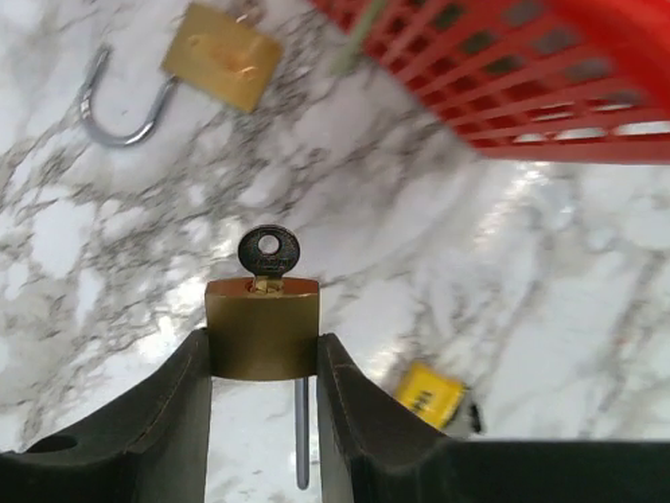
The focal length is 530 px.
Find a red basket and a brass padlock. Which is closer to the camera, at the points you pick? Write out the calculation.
Red basket: pixel (549, 55), depth ≈ 19.2 cm
Brass padlock: pixel (263, 315), depth ≈ 13.5 cm
Depths: 13.5 < 19.2
Closer: brass padlock
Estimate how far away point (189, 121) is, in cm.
36.1
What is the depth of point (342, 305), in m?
0.379
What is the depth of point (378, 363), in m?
0.384
